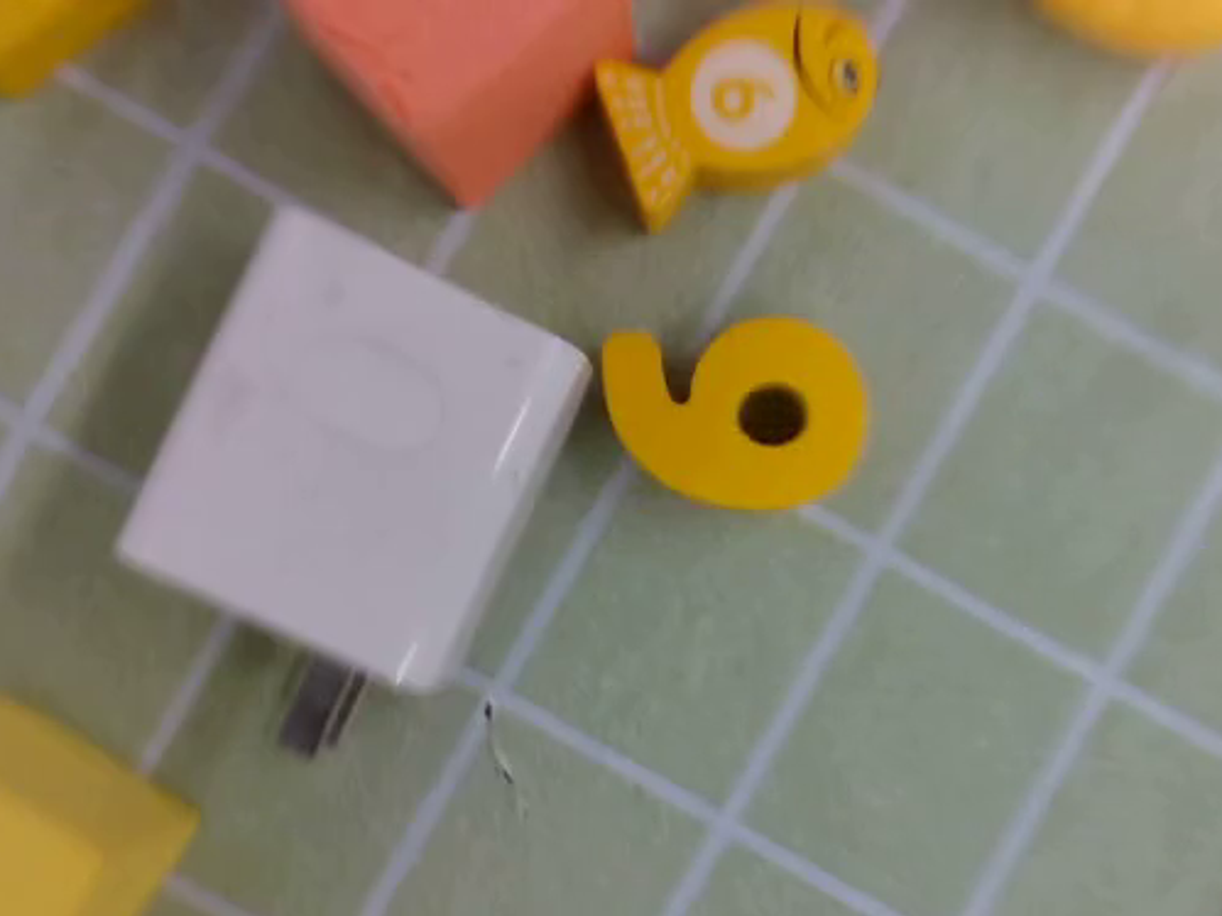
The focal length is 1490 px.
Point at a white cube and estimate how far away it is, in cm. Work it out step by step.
Position in the image: (356, 478)
Edge pixels: (273, 631), (440, 279)
Size in pixels = √((440 - 273)² + (631 - 279)²) = 390 px
Physical size ≈ 5.1 cm
Distance = focal length × physical size / size in pixels = 1490 × 5.1 / 390 = 19.5 cm
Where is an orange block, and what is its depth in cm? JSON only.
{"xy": [464, 74], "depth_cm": 19.9}
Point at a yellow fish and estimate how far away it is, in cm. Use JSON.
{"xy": [733, 101], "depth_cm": 21.8}
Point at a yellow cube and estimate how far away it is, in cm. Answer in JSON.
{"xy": [47, 868], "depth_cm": 19.1}
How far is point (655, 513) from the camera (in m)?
0.229
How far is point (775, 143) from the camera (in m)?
0.219
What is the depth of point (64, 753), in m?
0.214
